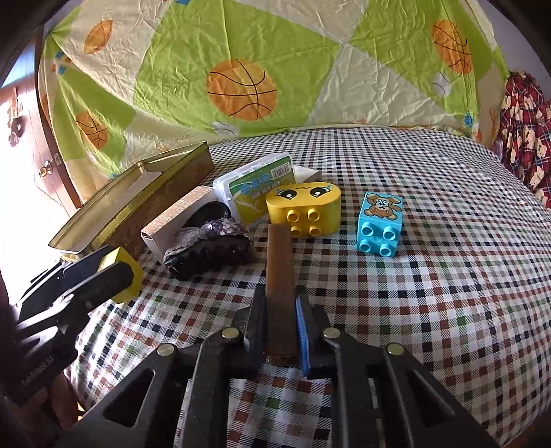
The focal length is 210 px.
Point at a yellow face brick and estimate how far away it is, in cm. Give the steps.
Pixel: (303, 212)
Edges: (268, 213), (340, 207)
Size in pixels = √((340 − 268)² + (213 − 207)²) = 72 px
Real size ≈ 5.8 cm
Depth = focal length × real size / size in pixels = 210 × 5.8 / 72 = 16.9 cm
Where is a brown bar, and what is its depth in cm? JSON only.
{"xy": [280, 272], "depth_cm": 12.1}
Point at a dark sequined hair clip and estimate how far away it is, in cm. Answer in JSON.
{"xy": [210, 250], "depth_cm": 14.8}
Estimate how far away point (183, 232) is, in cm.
15.7
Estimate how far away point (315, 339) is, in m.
0.07
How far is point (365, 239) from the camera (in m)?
0.14
